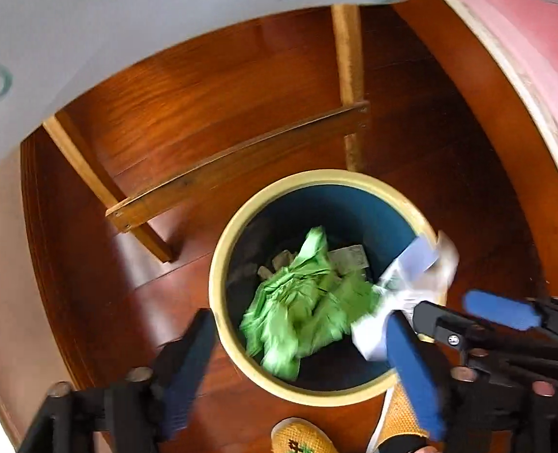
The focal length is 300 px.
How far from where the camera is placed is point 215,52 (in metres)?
0.618

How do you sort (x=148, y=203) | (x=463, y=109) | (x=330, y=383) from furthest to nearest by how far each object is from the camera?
(x=463, y=109)
(x=148, y=203)
(x=330, y=383)

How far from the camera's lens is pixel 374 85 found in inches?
23.43

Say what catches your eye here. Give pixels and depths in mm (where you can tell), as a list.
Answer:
- crumpled green bag [297,311]
- white printed carton [409,282]
- cross brace [239,156]: 375 mm
- white tablecloth [94,7]

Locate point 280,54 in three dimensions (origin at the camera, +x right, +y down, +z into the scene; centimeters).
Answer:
(-0.3, -40.5, 61.7)

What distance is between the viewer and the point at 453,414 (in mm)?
57

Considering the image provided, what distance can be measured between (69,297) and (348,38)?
2.364ft

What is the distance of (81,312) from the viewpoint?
53.4cm

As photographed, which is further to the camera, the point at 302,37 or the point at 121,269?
the point at 302,37

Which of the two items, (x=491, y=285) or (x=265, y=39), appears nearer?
(x=491, y=285)

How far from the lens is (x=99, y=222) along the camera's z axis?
0.564 metres

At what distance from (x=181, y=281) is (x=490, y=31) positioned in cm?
67.8

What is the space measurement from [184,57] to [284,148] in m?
0.456

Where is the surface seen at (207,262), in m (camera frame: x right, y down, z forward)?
(-0.136, 0.067, 0.550)

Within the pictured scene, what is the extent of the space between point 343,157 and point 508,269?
46.7 cm

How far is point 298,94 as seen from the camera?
0.600m

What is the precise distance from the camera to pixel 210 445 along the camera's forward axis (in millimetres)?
500

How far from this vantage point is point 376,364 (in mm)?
301
